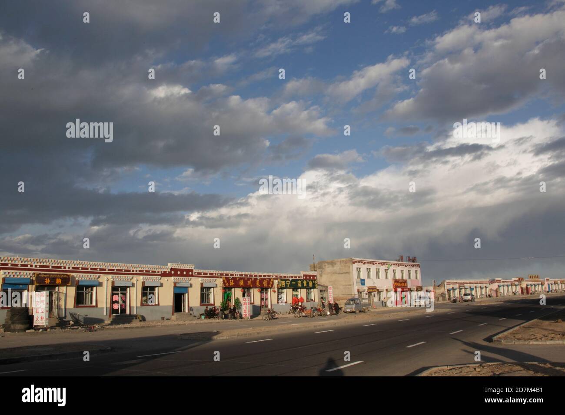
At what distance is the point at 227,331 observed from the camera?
26.3 meters

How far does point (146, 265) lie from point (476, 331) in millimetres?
31105

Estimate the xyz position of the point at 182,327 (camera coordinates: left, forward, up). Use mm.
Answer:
(7631, 34500, -9194)

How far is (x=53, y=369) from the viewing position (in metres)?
12.9

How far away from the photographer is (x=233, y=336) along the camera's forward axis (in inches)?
941

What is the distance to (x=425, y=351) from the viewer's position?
49.3ft

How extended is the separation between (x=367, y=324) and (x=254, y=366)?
2019 cm

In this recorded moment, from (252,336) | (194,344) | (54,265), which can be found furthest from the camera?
(54,265)

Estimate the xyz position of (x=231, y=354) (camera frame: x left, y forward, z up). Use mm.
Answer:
(1759, 15531, -5082)

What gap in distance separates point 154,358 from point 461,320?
920 inches

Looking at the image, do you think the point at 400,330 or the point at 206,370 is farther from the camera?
the point at 400,330

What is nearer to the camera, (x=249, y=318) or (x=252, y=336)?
(x=252, y=336)

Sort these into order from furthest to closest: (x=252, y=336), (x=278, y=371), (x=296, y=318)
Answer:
(x=296, y=318)
(x=252, y=336)
(x=278, y=371)

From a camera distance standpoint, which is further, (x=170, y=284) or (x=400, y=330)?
(x=170, y=284)

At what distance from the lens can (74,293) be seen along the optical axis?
3731cm

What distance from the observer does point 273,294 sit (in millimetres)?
58375

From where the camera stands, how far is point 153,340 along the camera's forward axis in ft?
74.9

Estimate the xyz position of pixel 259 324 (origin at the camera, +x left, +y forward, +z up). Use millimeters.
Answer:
(1800, 34906, -9067)

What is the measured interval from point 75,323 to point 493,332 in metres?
29.7

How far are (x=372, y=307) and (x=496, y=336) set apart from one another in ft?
154

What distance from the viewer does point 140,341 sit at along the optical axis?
73.5 feet

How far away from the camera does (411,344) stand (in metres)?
17.2
